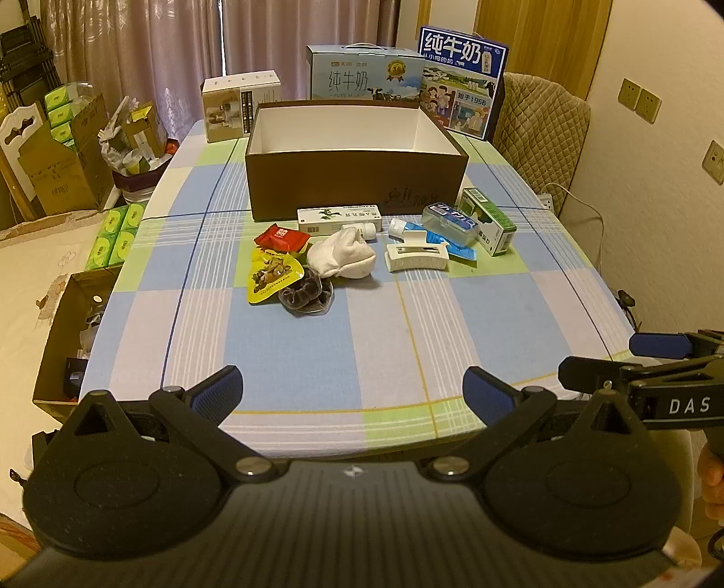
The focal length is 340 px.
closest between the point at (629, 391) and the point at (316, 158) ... The point at (629, 391)
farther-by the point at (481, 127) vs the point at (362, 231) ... 0.300 m
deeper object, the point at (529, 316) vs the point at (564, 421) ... The point at (529, 316)
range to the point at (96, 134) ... 0.926 m
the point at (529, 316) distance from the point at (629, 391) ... 0.330 m
